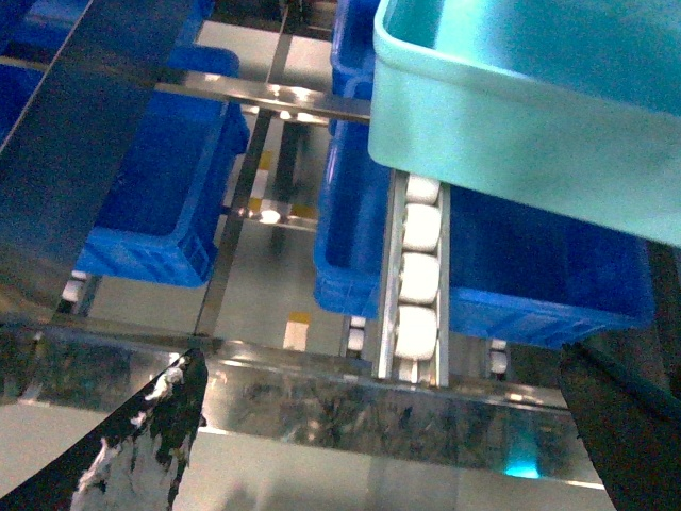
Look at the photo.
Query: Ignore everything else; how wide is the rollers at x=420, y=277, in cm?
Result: 2.3 cm or so.
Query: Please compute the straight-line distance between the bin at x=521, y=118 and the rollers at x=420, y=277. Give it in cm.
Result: Estimated: 10.4 cm.
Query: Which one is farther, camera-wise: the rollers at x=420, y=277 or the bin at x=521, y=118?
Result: It's the rollers.
